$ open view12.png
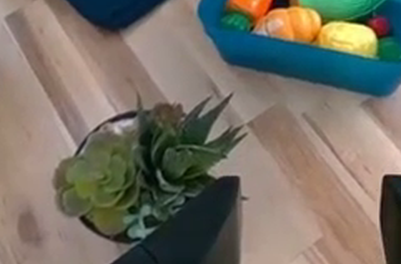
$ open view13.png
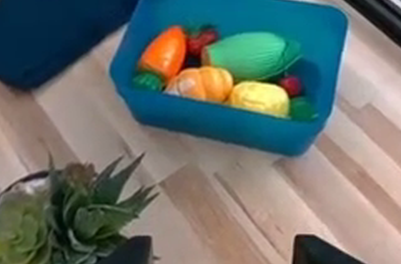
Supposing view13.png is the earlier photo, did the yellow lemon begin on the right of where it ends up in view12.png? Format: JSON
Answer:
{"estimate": "no"}
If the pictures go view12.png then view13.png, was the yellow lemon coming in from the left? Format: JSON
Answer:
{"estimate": "no"}
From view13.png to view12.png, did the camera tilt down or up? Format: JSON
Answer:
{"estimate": "down"}
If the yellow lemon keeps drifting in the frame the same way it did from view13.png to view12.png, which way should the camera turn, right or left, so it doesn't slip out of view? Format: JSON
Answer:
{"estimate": "right"}
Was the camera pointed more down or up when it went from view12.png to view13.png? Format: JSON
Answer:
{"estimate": "up"}
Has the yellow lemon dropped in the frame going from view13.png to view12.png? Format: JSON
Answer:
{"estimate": "no"}
